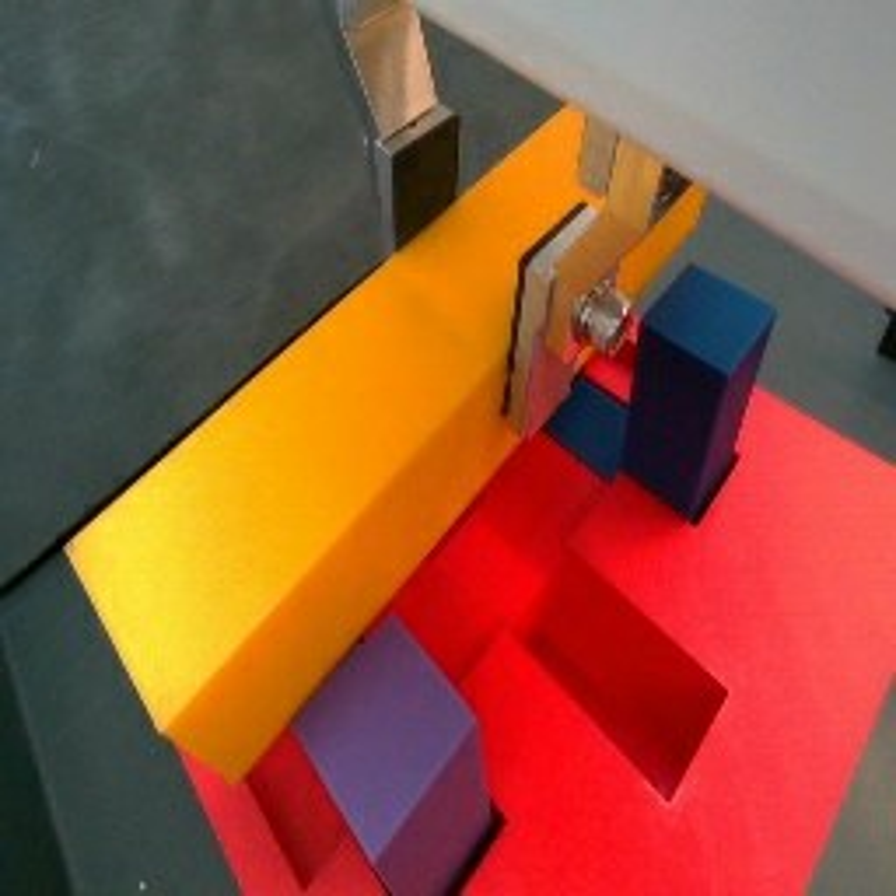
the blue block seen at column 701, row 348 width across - 0.037 m
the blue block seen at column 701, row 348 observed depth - 0.163 m
